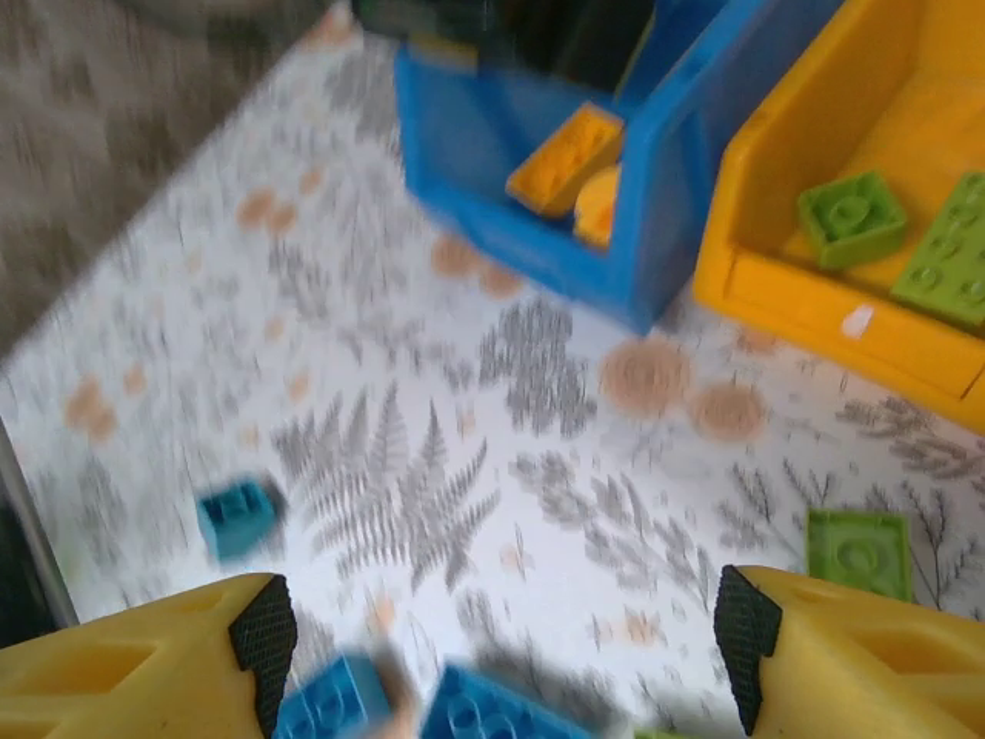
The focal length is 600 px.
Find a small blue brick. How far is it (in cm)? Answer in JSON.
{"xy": [234, 516], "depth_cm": 32.6}
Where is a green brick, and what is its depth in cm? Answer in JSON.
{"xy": [858, 551], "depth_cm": 21.0}
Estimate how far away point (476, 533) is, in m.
0.28
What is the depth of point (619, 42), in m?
0.21
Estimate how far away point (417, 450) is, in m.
0.32
